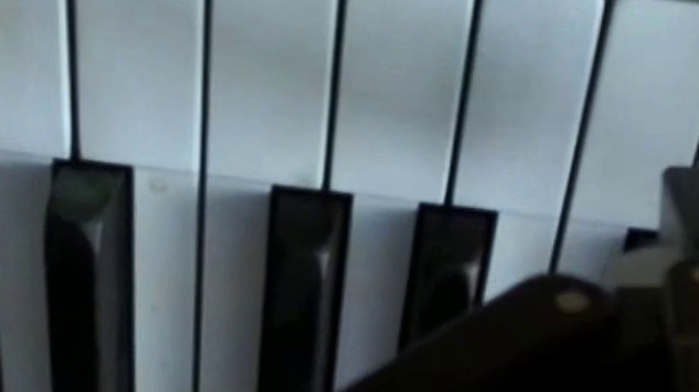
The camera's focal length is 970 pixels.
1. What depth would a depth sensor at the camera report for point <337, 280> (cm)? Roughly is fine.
about 21 cm
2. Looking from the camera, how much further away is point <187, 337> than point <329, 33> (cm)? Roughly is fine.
about 4 cm
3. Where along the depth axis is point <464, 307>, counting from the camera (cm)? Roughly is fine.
about 20 cm
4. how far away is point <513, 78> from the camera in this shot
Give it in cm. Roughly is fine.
about 18 cm
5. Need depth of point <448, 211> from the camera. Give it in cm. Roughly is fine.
about 20 cm
